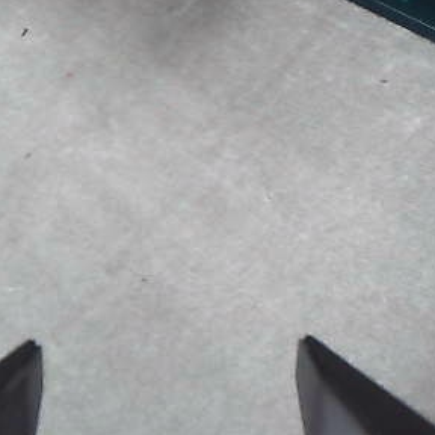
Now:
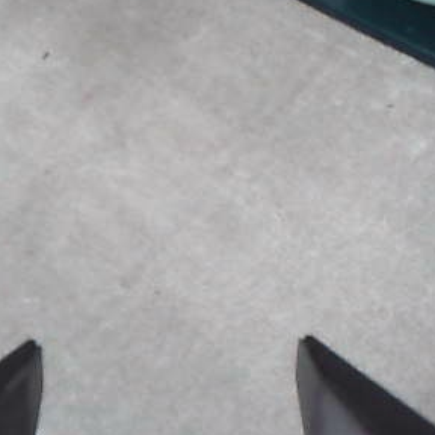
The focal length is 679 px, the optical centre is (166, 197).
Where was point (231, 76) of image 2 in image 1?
[218, 51]
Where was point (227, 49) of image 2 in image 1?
[213, 22]
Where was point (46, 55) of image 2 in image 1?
[24, 31]
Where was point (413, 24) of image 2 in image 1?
out of view
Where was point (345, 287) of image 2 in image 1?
[337, 272]
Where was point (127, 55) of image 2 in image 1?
[109, 30]
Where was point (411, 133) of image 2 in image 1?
[406, 109]
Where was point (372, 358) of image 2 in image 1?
[365, 345]
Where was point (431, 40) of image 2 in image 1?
[426, 10]
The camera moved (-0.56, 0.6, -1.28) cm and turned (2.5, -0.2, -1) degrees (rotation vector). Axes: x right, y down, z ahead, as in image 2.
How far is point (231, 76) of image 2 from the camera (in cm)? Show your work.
In image 1: (218, 51)
Lens distortion: small
With the camera's turn undone = (218, 51) rotated by (-2.5, 0.2, 1) degrees = (222, 83)
Parallax in x = 222 − 231 = -9 px, too small to triangulate
Depth by eye ≈ 36.1 cm
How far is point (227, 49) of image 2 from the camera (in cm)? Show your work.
In image 1: (213, 22)
Lens distortion: small
With the camera's turn undone = (213, 22) rotated by (-2.5, 0.2, 1) degrees = (218, 54)
Parallax in x = 218 − 227 = -9 px, too small to triangulate
Depth by eye ≈ 36.9 cm
